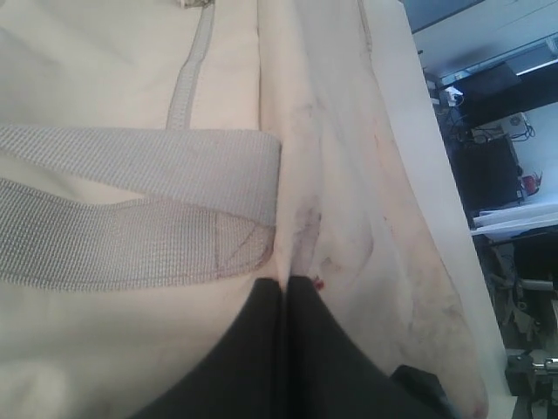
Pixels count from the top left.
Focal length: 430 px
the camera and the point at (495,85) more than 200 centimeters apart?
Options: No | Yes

Yes

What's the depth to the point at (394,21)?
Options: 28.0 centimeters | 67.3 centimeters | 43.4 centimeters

67.3 centimeters

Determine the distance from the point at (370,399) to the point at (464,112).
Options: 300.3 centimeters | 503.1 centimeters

300.3 centimeters

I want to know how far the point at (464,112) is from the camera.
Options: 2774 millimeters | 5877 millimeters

2774 millimeters

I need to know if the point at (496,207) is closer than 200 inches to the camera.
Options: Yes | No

Yes

